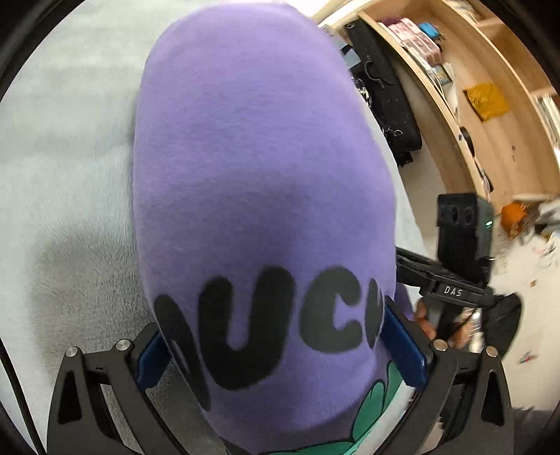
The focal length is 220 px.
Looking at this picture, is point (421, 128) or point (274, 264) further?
point (421, 128)

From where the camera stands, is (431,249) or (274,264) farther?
(431,249)

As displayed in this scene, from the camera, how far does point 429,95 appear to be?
23.05 inches

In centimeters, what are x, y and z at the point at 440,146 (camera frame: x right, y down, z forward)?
(75.4, -43.8, 74.5)

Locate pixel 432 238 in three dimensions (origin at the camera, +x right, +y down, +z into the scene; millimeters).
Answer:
(781, -4, 918)

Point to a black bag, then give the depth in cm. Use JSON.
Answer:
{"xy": [384, 91], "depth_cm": 66.3}

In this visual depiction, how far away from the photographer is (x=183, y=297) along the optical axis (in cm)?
6.6

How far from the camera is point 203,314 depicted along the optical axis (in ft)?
0.21

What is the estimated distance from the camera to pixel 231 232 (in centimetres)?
6.7

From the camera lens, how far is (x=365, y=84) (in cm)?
71.4

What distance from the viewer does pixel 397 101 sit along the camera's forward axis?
0.65 metres

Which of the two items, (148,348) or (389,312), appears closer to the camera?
(148,348)

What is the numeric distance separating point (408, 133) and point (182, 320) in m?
0.94

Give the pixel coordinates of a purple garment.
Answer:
(252, 167)

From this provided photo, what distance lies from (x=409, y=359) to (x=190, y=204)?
0.338 ft

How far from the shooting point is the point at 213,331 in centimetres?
6.4

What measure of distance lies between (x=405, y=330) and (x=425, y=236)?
1114 mm

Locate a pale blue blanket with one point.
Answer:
(63, 147)

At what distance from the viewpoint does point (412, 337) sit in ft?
0.24

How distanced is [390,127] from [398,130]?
3.6 cm

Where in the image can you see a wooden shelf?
(489, 116)
